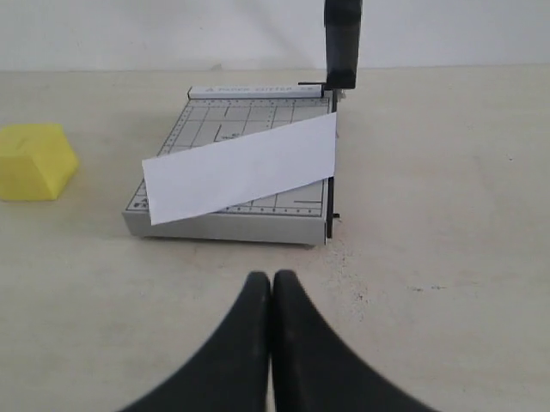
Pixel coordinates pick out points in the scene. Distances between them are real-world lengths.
The Euclidean distance from the point at (56, 76) to the point at (515, 354) measures 73.0 cm.
Looking at the point at (515, 354) and the point at (56, 76), the camera sits closer to the point at (515, 354).
Between the point at (19, 329) and the point at (39, 49), the object deeper in the scene is the point at (39, 49).
From where the picture was taken, the point at (370, 354) is about 29.0 cm away.
In this photo, of the point at (468, 381) and the point at (39, 39), the one closer to the camera is the point at (468, 381).
